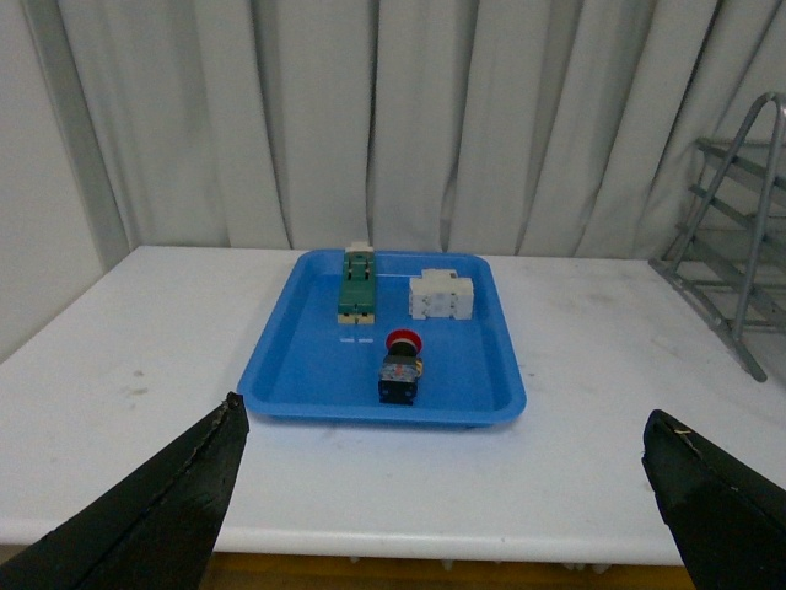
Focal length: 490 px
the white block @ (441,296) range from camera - 59.8 centimetres.
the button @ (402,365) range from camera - 48.2 centimetres.
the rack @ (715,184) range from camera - 61.9 centimetres.
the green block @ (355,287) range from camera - 61.3 centimetres.
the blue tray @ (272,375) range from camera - 49.6 centimetres.
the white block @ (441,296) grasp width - 7.8 centimetres.
